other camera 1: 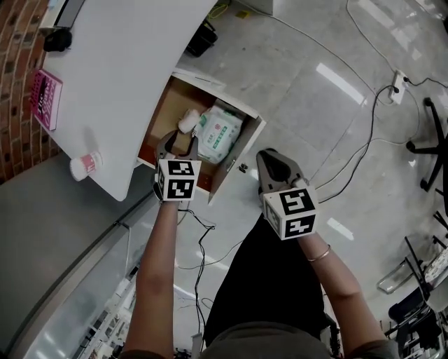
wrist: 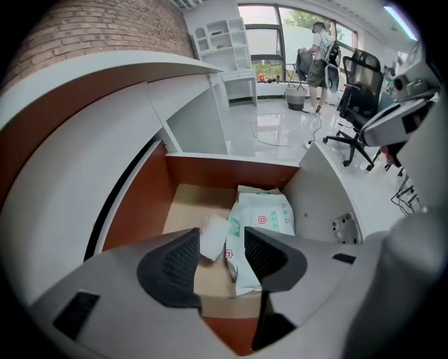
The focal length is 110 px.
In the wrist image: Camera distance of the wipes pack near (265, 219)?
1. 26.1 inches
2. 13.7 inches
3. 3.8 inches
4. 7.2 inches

4

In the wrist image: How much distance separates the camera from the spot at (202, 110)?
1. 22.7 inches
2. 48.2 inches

1

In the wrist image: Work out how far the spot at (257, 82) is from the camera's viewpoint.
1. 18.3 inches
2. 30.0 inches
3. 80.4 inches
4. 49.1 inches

3

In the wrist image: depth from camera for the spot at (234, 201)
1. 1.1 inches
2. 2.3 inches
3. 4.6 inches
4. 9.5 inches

4

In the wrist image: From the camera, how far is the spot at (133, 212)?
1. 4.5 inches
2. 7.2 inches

1

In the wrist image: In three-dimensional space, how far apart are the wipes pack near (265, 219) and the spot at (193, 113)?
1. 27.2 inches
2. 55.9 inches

1

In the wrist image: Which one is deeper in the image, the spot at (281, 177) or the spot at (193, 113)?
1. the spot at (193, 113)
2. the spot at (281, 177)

1

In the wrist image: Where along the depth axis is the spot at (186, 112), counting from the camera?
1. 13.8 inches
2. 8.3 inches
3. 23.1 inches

3

